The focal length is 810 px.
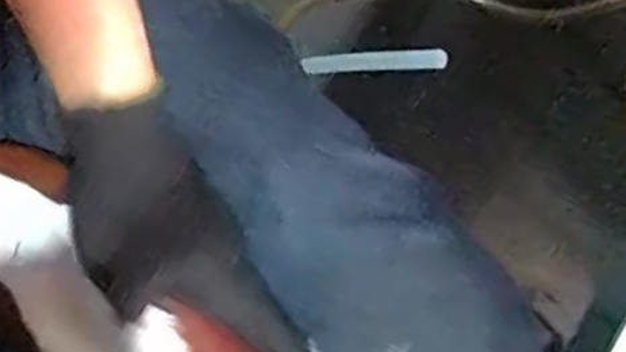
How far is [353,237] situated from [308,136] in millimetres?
57

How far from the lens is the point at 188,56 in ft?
1.337

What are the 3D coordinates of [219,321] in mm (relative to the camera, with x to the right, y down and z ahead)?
(-43, 65, 370)

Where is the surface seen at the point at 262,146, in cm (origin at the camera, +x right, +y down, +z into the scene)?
(-2.6, -1.5, 40.9)

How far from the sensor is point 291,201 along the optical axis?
1.328ft

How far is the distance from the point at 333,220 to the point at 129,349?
0.119 m

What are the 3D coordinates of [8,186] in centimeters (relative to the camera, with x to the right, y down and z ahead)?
(-15.8, 0.6, 40.5)

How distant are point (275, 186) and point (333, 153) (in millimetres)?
42

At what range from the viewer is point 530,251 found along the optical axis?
425 mm

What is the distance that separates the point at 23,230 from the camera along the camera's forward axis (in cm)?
39.4

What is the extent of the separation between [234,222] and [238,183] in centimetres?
1.9

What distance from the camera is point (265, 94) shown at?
0.427 m

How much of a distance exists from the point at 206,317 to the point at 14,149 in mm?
142

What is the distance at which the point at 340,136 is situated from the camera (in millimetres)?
437

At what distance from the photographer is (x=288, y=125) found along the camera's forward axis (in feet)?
1.387

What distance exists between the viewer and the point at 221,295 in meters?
0.373

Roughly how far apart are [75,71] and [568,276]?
25.6 cm

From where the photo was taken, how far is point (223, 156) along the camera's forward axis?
39.3cm
